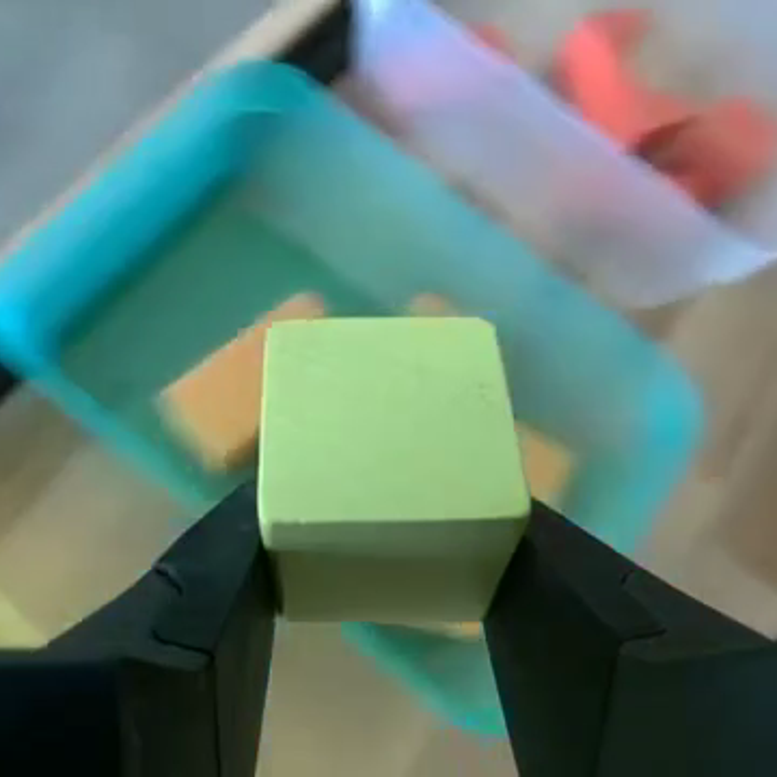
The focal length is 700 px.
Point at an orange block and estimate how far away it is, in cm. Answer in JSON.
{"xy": [212, 400], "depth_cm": 22.2}
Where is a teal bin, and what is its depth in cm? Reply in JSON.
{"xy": [266, 203], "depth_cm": 27.6}
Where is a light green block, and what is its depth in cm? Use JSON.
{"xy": [396, 499], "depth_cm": 8.4}
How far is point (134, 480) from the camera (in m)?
0.240
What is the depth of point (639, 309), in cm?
29.7
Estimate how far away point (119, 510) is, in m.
0.236
